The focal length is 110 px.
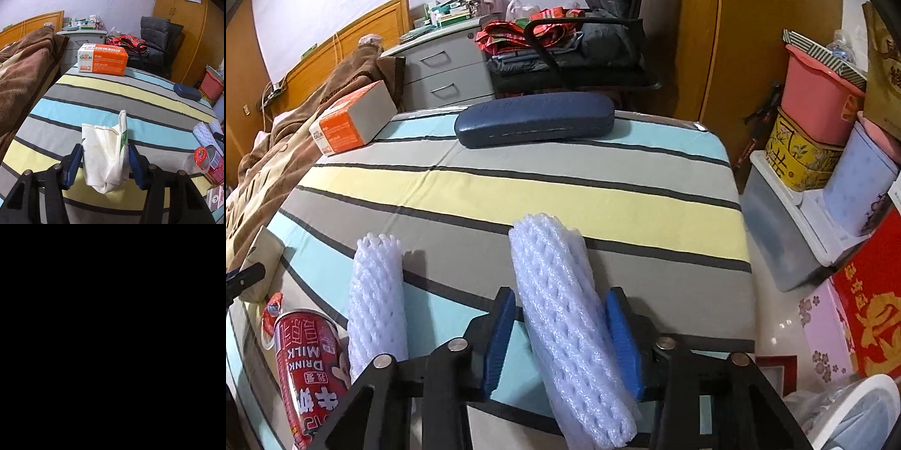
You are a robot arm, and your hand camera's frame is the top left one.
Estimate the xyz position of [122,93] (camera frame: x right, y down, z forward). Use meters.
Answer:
(0.023, -0.041, 0.229)

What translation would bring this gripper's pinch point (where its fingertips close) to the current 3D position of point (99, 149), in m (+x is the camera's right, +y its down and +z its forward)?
(-0.002, -0.006, -0.028)

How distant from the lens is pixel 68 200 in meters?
0.081

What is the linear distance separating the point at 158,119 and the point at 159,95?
9.2 centimetres

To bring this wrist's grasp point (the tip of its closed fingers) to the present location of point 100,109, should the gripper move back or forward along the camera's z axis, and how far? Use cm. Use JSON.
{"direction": "forward", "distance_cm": 5.5}

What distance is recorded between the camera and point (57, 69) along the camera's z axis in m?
0.670

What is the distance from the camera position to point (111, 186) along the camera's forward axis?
0.265 feet

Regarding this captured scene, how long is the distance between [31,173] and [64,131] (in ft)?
0.300

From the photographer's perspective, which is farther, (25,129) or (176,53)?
(176,53)

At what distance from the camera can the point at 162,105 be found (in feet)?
0.744

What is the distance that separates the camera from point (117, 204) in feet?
0.288

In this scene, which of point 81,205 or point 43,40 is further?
point 43,40

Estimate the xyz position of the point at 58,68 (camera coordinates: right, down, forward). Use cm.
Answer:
(-40.1, -34.3, 69.4)

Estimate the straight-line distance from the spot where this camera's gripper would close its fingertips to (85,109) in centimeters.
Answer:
7.7

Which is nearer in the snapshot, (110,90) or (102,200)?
(102,200)

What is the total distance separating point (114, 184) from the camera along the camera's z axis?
0.081 m

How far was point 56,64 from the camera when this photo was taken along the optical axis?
0.656 meters

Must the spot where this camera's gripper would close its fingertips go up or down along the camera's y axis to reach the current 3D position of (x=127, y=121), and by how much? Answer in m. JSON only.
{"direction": "up", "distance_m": 0.028}

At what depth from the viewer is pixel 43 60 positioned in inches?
17.72

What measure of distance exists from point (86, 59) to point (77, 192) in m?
0.269

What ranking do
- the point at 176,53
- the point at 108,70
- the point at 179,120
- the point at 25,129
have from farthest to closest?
the point at 176,53
the point at 108,70
the point at 179,120
the point at 25,129

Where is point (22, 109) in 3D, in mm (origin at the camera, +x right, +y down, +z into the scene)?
(-333, -18, 291)

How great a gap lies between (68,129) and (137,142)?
0.104 metres

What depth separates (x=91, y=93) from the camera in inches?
8.29

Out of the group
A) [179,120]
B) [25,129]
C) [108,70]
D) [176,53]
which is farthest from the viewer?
[176,53]

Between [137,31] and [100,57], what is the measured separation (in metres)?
1.229

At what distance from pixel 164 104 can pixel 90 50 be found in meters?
0.221
